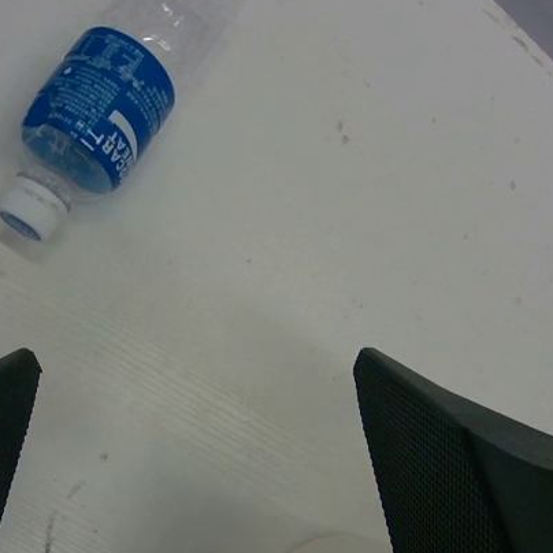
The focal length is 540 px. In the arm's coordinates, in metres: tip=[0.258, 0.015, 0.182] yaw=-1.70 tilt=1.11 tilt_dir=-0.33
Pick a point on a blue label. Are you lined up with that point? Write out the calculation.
Blue label: pixel (107, 97)
Going straight down, the gripper lands at: (86, 406)
Error right in the picture: about -0.011 m (measured parallel to the ground, though from here the point appears right of the landing spot)
Error up in the picture: about 0.151 m
Picture right, in the arm's axes = (cos(yaw), sin(yaw)) = (cos(-1.70), sin(-1.70)) = (-0.129, -0.992)
Picture up, in the arm's axes = (-sin(yaw), cos(yaw)) = (0.992, -0.129)
Move = error right * picture right + error up * picture up = -0.011 * (-0.129, -0.992) + 0.151 * (0.992, -0.129) = (0.151, -0.009) m
Target = tip + move = (0.258, 0.015) + (0.151, -0.009) = (0.409, 0.006) m
Length of the move = sqrt(0.151^2 + (-0.009)^2) = 0.151 m
Lined up (within 0.02 m)? 0.151 >= 0.02, so no
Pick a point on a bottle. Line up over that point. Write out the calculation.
Bottle: pixel (92, 122)
Going straight down, the gripper lands at: (86, 406)
Error right in the picture: about -0.017 m
Error up in the picture: about 0.137 m
Picture right, in the arm's axes = (cos(yaw), sin(yaw)) = (cos(-1.70), sin(-1.70)) = (-0.129, -0.992)
Picture up, in the arm's axes = (-sin(yaw), cos(yaw)) = (0.992, -0.129)
Move = error right * picture right + error up * picture up = -0.017 * (-0.129, -0.992) + 0.137 * (0.992, -0.129) = (0.138, -0.001) m
Target = tip + move = (0.258, 0.015) + (0.138, -0.001) = (0.396, 0.014) m
Length of the move = sqrt(0.138^2 + (-0.001)^2) = 0.138 m
Lined up to begin with (within 0.02 m)? 0.138 >= 0.02, so no
